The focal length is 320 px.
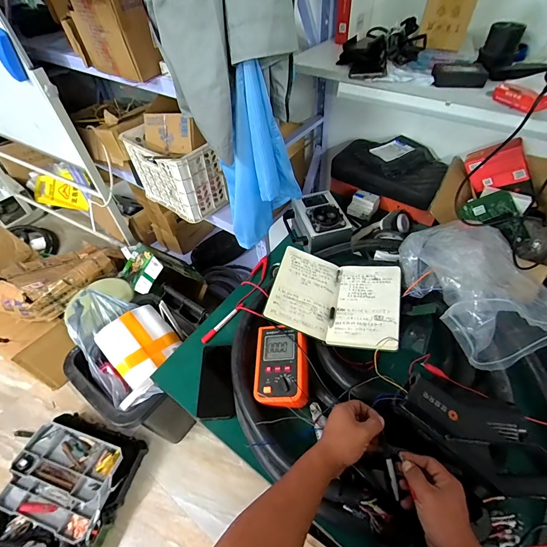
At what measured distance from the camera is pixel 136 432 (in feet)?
4.530

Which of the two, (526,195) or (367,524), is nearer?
(367,524)

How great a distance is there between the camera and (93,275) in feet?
4.634

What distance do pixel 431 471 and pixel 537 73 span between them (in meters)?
0.676

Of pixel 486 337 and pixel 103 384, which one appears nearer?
pixel 486 337

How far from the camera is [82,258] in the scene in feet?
5.646

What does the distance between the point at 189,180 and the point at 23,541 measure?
1392mm

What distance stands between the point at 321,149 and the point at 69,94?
163.6cm

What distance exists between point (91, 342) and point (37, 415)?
0.743 meters

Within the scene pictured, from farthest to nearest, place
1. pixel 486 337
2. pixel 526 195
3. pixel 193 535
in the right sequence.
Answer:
pixel 193 535, pixel 526 195, pixel 486 337

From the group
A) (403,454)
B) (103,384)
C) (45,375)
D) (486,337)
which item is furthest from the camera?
(45,375)

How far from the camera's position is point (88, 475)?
1176mm

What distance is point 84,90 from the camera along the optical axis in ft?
5.998

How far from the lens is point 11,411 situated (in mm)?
1508

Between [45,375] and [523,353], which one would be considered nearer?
[523,353]

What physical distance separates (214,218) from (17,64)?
0.840 m

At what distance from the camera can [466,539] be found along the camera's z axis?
0.405 meters

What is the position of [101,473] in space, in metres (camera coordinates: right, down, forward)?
(-0.633, 0.731, 1.189)

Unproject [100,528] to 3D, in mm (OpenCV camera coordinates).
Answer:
(-616, 906, 1159)

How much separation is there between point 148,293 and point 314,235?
789mm

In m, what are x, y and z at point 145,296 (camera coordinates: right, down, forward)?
(-0.507, 0.090, 1.255)

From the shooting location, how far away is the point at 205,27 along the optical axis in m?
0.546

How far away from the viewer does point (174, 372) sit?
739 millimetres
